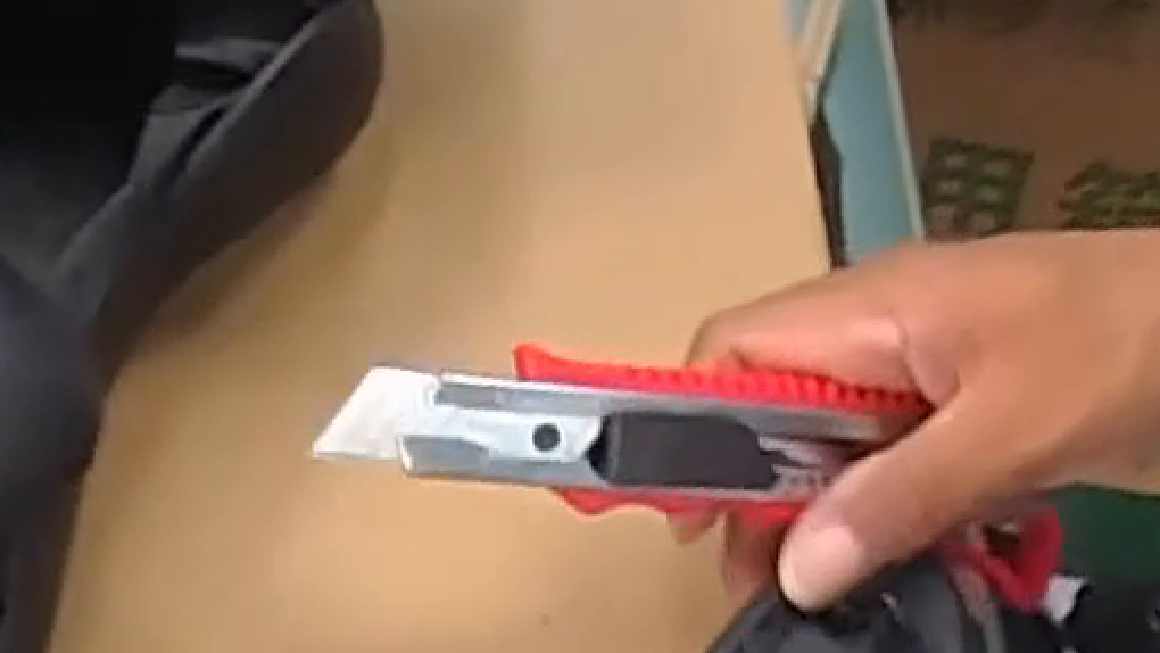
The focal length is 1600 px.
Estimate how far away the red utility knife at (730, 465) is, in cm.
32.9
